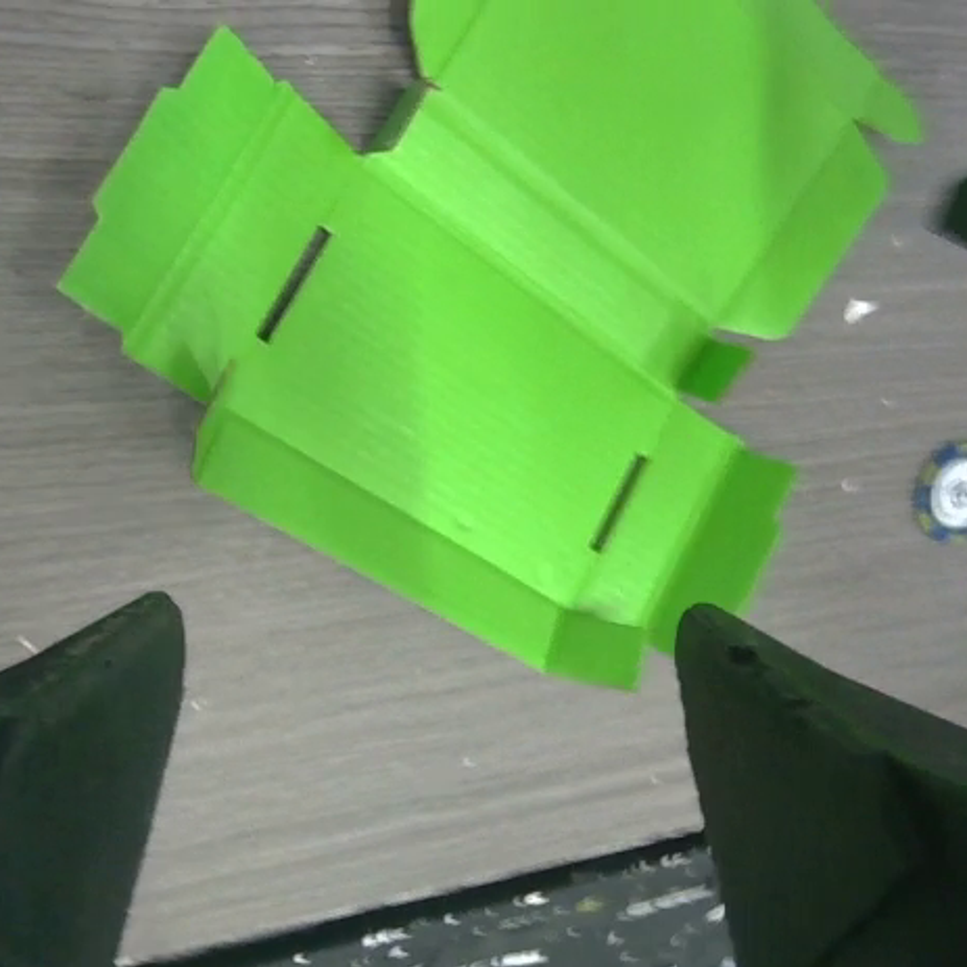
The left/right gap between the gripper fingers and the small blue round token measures 7.9in right.
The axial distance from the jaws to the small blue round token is 5.7in.
